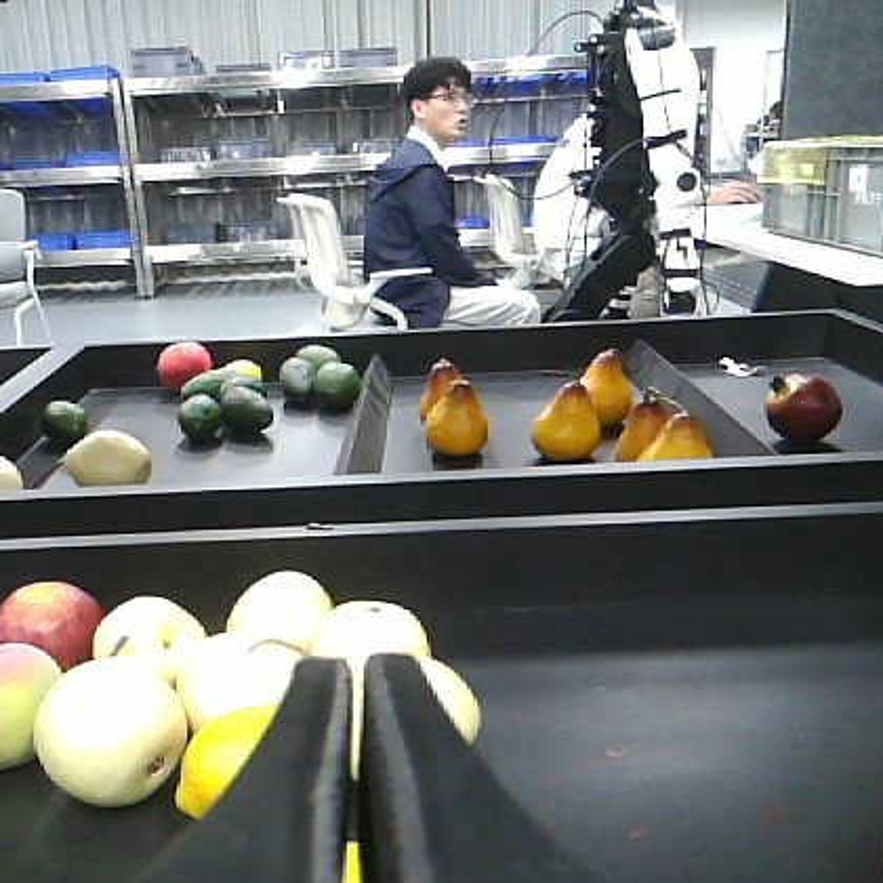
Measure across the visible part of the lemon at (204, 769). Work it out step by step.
Real size: about 6.5 cm
Endpoints: (179, 806), (250, 706)
Size in pixels = sqrt((250 - 179)^2 + (806 - 706)^2) = 123 px
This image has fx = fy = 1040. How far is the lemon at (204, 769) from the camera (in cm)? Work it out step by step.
Distance from the camera = focal length * real size / size in pixels = 1040 * 6.5 / 123 = 55.0 cm
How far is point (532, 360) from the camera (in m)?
1.597
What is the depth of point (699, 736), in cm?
65.1
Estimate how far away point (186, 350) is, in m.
1.541
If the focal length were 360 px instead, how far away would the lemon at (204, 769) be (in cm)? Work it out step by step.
Distance from the camera = focal length * real size / size in pixels = 360 * 6.5 / 123 = 19.0 cm
